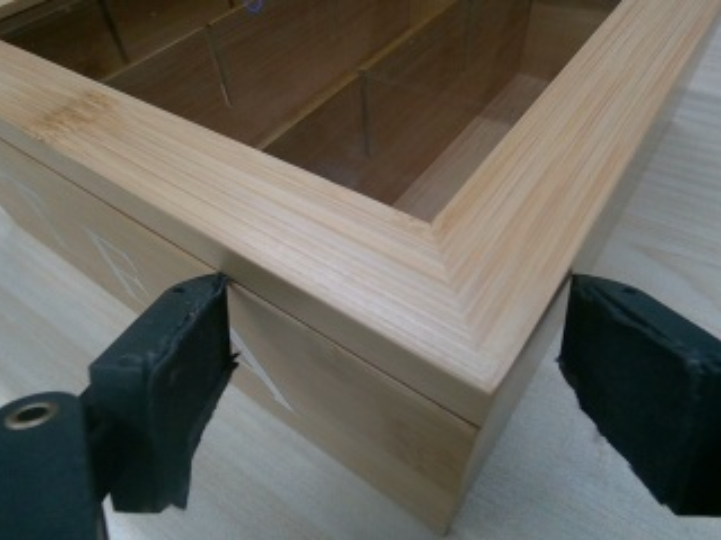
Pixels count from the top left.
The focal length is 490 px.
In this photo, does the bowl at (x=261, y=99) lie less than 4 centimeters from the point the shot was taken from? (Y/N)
I can't tell, because I don't see any bowl.
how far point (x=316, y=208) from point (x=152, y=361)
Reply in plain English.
About 3.6 centimeters, straight-line.
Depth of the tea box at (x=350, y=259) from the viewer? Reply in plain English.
Estimated at 7.6 centimeters.
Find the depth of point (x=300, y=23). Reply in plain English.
Somewhere near 22.6 centimeters.
